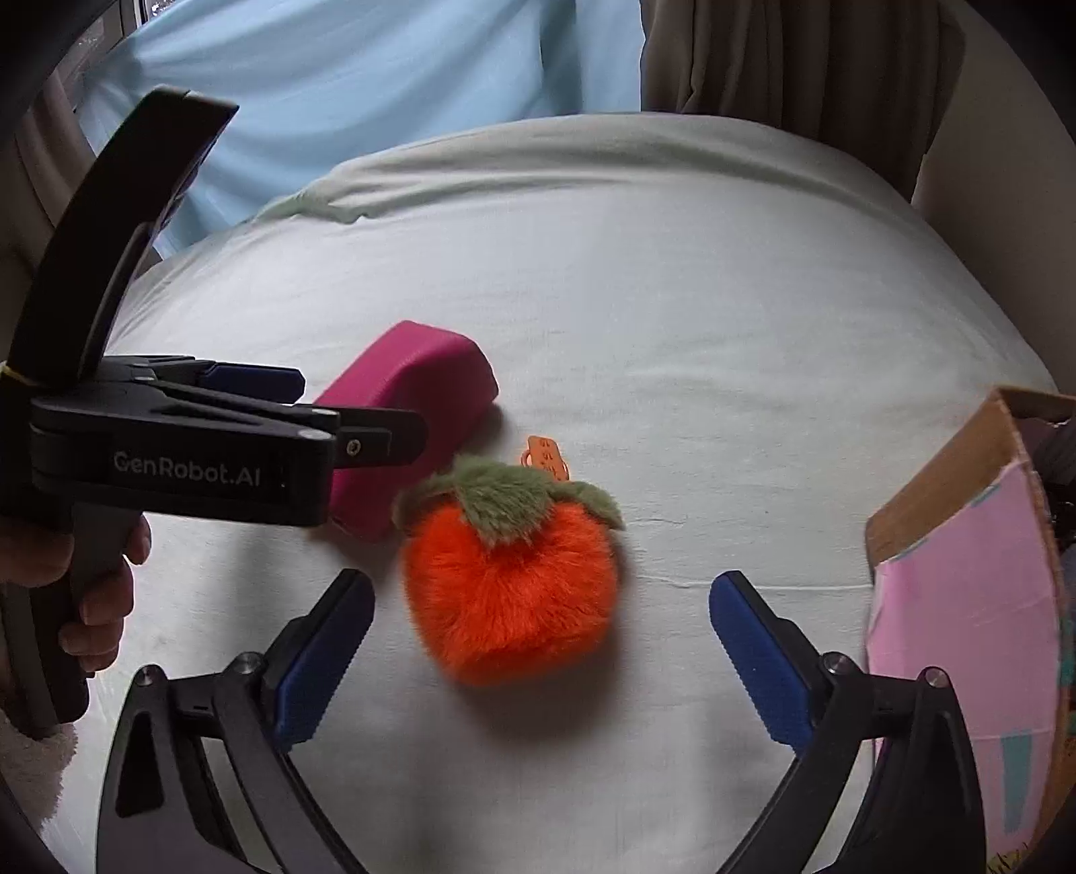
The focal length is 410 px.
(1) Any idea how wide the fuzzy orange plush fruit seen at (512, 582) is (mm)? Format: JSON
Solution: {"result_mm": 70}
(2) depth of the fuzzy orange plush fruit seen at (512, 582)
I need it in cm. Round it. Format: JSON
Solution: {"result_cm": 11}
